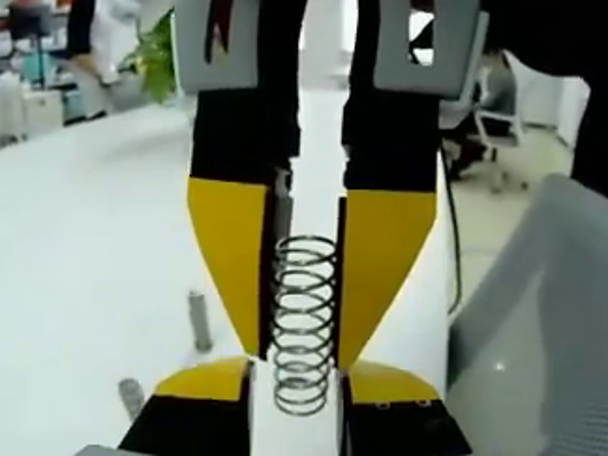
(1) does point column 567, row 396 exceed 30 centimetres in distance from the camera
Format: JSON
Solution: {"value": false}
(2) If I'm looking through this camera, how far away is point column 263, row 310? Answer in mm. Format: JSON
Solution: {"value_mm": 98}
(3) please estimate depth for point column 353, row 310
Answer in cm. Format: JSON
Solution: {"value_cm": 9.3}
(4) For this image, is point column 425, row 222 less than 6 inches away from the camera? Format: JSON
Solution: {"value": true}
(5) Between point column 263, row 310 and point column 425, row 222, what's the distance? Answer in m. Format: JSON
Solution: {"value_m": 0.044}
